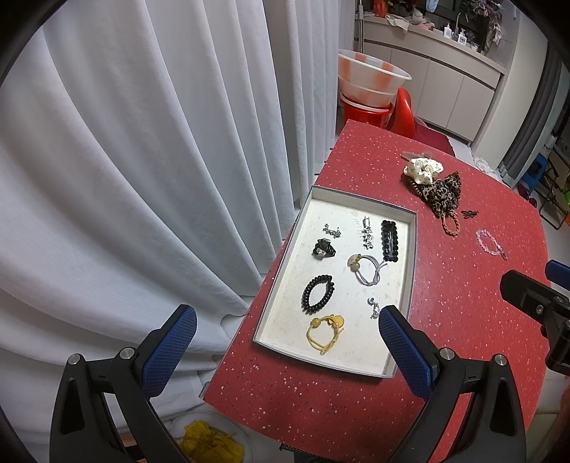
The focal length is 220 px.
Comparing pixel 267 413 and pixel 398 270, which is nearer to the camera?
pixel 267 413

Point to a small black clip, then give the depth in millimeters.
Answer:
(470, 213), 370 millimeters

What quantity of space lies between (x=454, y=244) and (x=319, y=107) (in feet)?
2.369

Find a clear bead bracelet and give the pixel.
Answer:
(491, 243)

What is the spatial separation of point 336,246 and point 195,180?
0.264 metres

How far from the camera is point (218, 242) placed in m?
0.494

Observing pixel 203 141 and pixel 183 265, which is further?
pixel 183 265

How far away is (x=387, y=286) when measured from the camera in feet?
1.061

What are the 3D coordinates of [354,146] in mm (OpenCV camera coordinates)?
(171, -242, 495)

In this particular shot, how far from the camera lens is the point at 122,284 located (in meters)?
0.309

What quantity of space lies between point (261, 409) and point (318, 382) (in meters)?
0.095

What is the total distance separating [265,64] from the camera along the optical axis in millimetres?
351

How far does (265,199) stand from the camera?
0.612 metres

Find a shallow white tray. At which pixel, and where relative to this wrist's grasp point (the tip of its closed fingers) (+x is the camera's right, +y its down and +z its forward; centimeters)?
[411, 256], offset (21.1, -1.0, 19.7)

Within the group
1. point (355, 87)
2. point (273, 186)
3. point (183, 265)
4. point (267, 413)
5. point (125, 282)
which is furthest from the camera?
point (355, 87)

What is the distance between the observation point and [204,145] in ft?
1.127

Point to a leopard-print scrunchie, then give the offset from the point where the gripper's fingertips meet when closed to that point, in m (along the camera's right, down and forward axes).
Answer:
(444, 192), offset (0.333, -0.141, 0.236)

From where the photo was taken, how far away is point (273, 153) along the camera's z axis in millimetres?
566

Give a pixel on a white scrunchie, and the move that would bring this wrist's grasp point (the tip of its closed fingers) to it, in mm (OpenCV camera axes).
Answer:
(423, 170), offset (302, -193, 263)

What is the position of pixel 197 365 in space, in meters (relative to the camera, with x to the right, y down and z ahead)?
(-0.297, 0.409, 0.602)

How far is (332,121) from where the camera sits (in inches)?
39.99

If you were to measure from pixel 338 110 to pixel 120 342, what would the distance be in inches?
59.86
